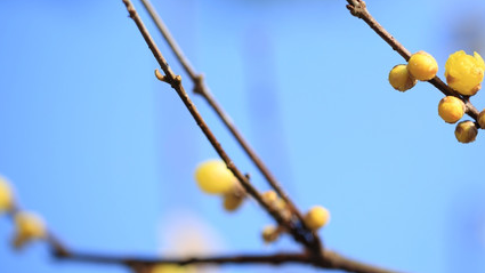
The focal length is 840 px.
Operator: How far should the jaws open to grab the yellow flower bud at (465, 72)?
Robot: around 1.1 centimeters
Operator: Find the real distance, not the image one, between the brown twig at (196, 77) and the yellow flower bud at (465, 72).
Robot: around 7.6 centimeters
